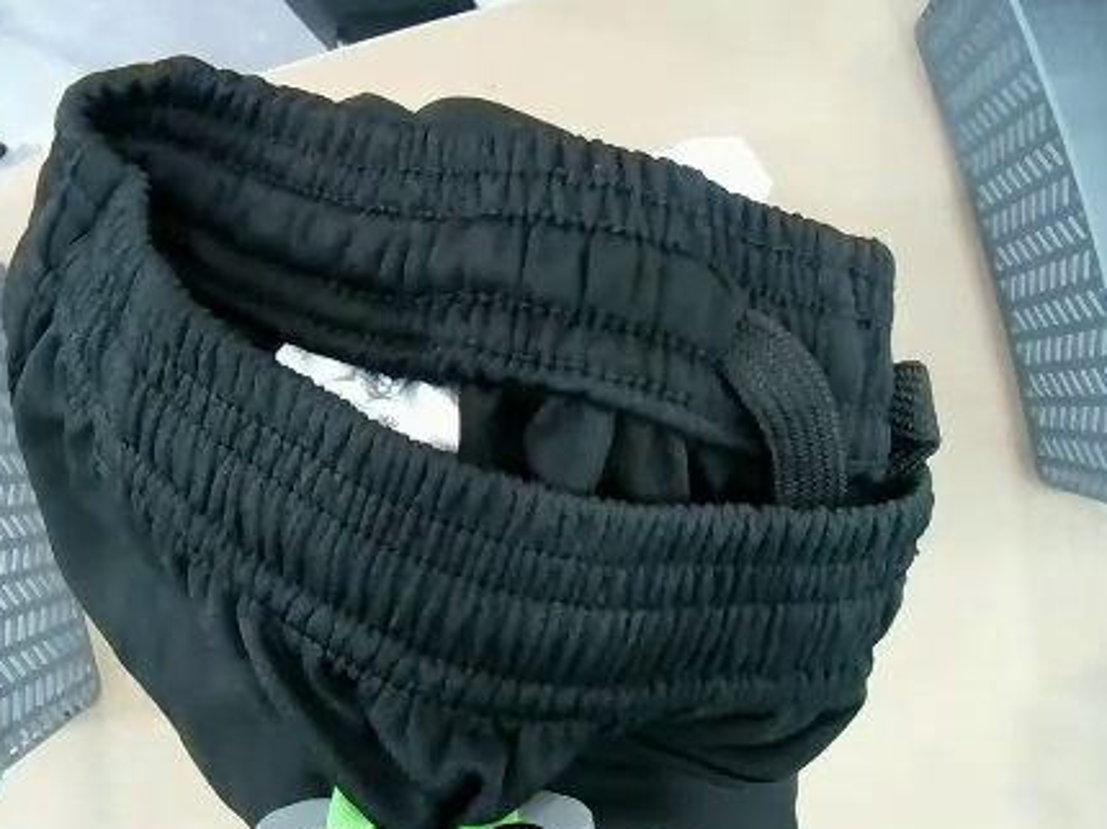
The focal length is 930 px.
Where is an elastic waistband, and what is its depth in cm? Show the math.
Position in the image: (472, 482)
Edge pixels: (378, 685), (551, 129)
Apparent size = √((551 - 378)² + (685 - 129)²) = 582 px
Actual size ≈ 7.0 cm
Distance from the camera = focal length · actual size / apparent size = 930 · 7.0 / 582 = 11.2 cm
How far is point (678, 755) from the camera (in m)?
0.133
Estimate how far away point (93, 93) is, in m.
0.121
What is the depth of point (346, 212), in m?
0.113
